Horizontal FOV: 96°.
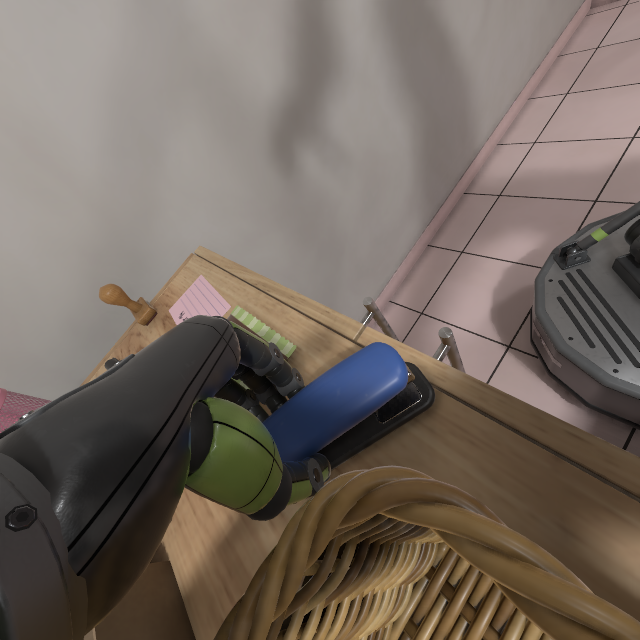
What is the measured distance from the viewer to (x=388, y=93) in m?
0.835

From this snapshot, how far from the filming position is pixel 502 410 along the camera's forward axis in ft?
0.570

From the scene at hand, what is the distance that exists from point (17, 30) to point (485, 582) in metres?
0.752

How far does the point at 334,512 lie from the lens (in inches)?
2.79

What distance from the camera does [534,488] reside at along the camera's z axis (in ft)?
0.489

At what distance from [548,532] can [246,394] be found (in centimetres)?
17.9

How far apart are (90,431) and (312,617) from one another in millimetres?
88

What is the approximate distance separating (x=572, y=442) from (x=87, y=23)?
0.745 m

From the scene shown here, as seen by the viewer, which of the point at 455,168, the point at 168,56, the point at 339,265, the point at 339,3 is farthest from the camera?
the point at 455,168

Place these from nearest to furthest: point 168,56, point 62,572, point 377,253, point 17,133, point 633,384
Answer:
1. point 62,572
2. point 17,133
3. point 168,56
4. point 633,384
5. point 377,253

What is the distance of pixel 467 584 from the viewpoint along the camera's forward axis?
0.457 ft

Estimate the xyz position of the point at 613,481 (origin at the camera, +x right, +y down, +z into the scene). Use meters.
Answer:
(0.142, 0.078, 0.138)

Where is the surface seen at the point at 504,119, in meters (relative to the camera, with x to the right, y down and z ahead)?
(0.859, -0.933, 1.325)

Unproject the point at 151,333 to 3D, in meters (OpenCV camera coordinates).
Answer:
(-0.261, 0.021, 0.441)

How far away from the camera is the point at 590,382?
621 millimetres

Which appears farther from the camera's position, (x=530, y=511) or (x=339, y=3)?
(x=339, y=3)

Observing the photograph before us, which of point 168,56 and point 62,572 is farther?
point 168,56

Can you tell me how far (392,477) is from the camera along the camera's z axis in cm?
7.0

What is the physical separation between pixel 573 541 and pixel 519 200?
1.367 metres

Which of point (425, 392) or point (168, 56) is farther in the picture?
point (168, 56)

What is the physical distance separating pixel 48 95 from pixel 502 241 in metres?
1.304

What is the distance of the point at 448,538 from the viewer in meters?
0.060

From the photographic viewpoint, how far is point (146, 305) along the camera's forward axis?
18.11 inches
